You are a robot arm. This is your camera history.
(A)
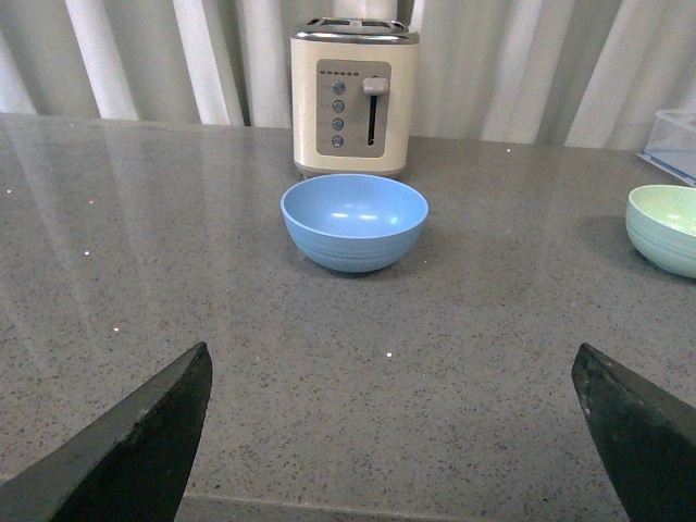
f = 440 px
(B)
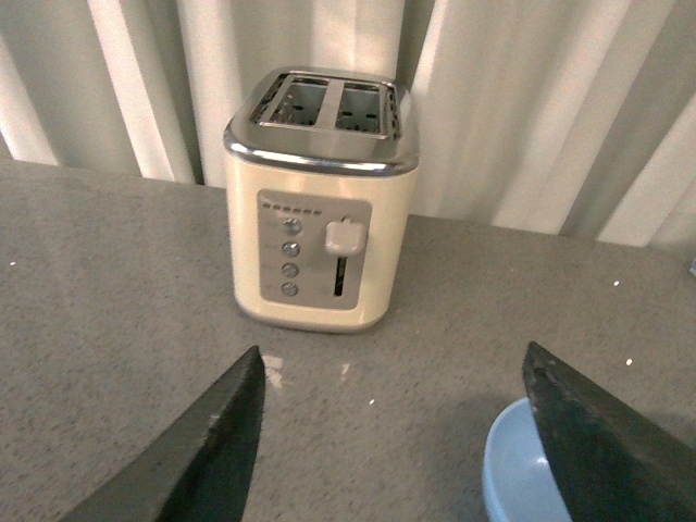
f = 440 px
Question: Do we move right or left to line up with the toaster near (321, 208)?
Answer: Left.

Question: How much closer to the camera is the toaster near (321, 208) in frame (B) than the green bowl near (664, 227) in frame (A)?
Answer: 0.054 m.

